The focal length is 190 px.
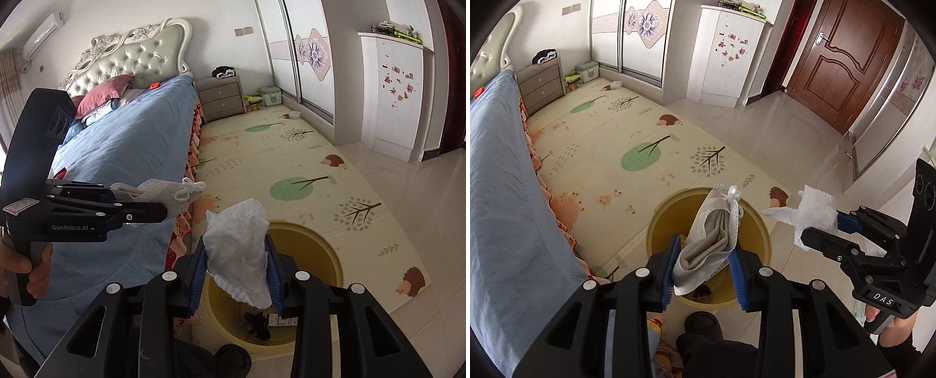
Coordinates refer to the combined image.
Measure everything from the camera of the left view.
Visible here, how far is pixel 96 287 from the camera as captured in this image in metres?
0.202

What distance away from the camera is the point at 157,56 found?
149.5 cm

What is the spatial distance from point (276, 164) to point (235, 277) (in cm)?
98.5

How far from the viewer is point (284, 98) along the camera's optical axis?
5.723 feet

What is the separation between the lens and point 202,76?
1822 mm

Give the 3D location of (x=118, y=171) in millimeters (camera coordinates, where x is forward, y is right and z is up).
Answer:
(377, -262, 41)

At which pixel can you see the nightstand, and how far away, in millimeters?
[224, 100], 1675 millimeters

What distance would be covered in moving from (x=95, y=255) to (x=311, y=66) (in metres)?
1.483

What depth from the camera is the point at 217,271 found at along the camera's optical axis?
0.105m

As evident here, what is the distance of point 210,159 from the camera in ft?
4.053

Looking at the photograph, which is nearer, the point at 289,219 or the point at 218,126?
the point at 289,219

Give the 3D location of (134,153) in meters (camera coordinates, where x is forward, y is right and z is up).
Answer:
(0.466, -0.268, 0.098)

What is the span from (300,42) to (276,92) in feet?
2.403

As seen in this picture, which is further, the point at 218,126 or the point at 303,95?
the point at 218,126

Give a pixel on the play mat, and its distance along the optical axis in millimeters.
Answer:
[296,159], 1036 millimeters

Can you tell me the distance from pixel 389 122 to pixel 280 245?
1.002m

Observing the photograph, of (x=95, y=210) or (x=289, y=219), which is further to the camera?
(x=289, y=219)

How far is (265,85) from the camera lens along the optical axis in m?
1.946

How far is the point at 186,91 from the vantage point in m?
1.245
